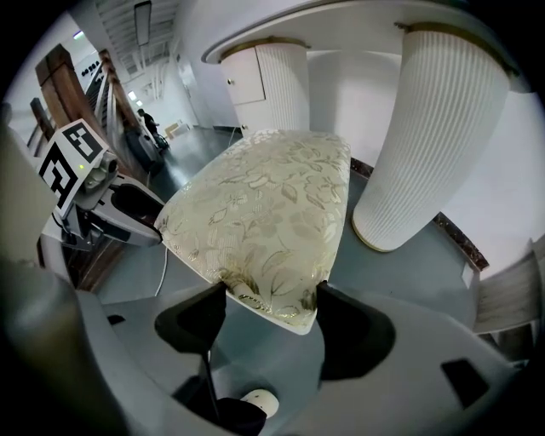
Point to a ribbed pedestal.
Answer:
(426, 137)

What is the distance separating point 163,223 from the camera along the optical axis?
131mm

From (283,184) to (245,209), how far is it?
0.150 feet

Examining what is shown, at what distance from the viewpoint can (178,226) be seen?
0.123 m

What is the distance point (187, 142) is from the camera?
1.891 metres

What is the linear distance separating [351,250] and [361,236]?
74 mm

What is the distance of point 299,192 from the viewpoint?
0.401 feet

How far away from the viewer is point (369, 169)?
68.5cm

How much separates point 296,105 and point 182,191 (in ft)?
1.964

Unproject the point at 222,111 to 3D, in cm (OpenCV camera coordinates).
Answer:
(-70.5, -154.4, 145.1)

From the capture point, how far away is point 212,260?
101 millimetres

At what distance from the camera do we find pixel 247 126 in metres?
0.525

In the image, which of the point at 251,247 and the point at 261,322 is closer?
the point at 251,247

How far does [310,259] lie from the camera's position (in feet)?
0.309

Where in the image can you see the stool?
(264, 213)

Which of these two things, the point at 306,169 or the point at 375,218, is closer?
the point at 306,169

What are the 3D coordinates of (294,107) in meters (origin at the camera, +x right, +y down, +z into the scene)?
(0.097, -0.489, 0.456)

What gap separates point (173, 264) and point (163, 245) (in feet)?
0.549
